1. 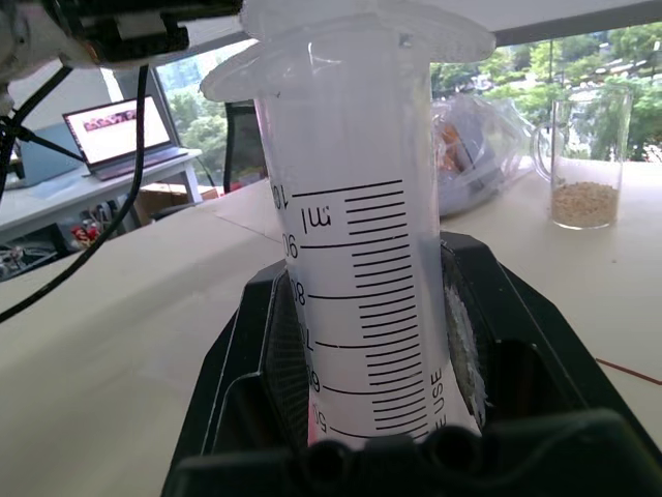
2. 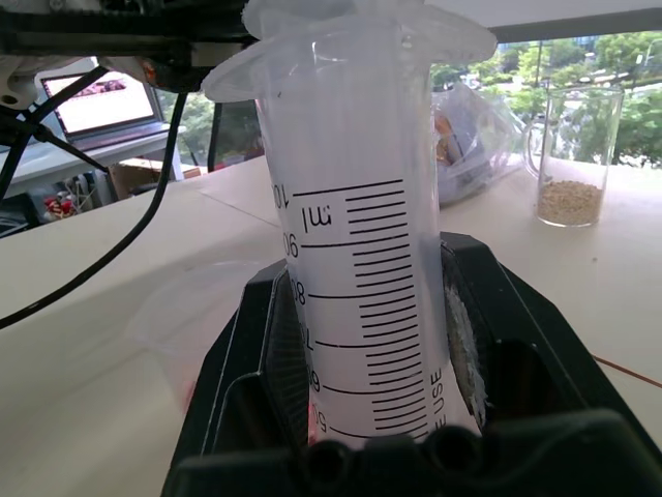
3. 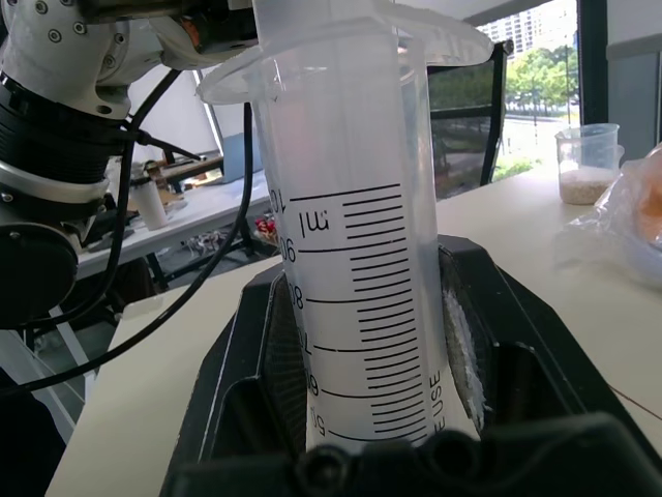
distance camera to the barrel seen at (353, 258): 0.071 m
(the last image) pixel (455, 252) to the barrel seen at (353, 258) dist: 0.020 m
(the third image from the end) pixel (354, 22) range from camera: 0.069 m
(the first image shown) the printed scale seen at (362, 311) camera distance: 0.077 m
